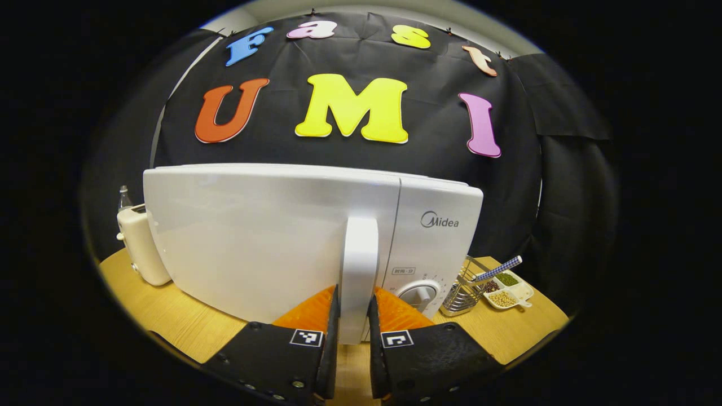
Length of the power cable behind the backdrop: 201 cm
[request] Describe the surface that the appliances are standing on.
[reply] They are standing on a light wood-coloured tabletop.
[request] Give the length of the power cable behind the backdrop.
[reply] 201 cm
[request] Between the microwave at (271, 242) and point (439, 263), how far is it? Round it. Answer in a sentence.
[reply] From point (439, 263) to the microwave at (271, 242) it is 13 centimeters.
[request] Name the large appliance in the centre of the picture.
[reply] A microwave oven.
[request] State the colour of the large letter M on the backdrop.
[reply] The letter M is yellow.
